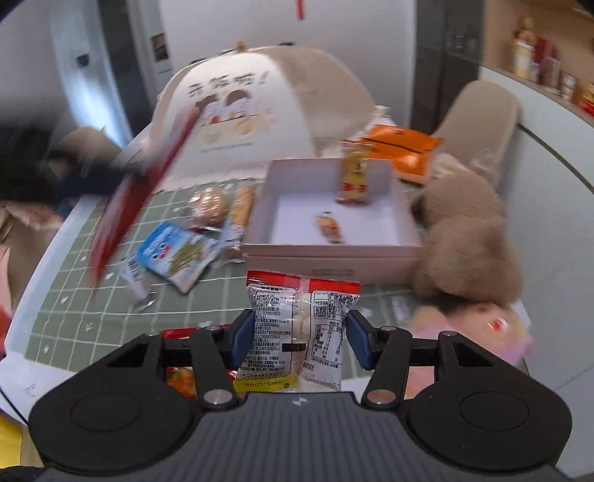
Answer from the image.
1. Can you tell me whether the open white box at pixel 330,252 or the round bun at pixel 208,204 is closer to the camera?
the open white box
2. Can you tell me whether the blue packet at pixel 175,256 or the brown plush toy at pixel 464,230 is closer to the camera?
the brown plush toy
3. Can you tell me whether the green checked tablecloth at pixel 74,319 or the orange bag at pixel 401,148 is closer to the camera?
the green checked tablecloth
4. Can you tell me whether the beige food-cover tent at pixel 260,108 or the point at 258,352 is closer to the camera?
the point at 258,352
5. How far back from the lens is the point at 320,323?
approximately 11.9 centimeters
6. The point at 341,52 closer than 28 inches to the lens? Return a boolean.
false
